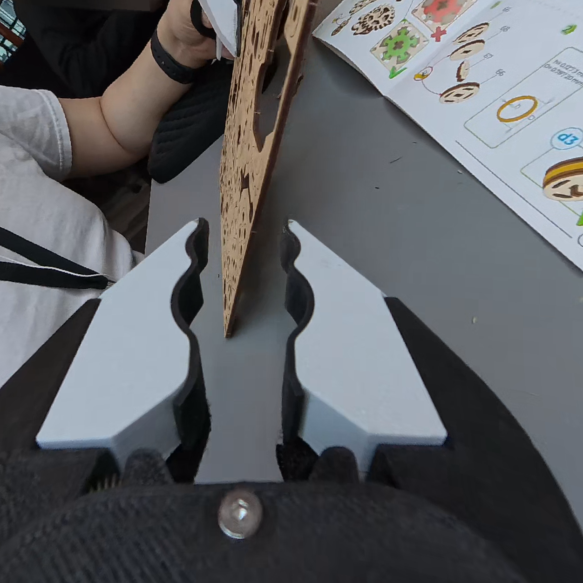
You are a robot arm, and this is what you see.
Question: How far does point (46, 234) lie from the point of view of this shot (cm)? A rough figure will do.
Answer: 33 cm

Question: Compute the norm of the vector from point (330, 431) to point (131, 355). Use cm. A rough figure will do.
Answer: 4 cm

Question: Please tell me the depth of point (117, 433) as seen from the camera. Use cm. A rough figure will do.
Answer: 6 cm

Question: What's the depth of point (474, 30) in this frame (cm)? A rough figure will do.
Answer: 19 cm

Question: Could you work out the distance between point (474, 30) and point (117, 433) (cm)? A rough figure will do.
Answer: 24 cm

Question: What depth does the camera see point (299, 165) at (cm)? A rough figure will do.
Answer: 25 cm

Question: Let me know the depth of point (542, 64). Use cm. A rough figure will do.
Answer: 17 cm

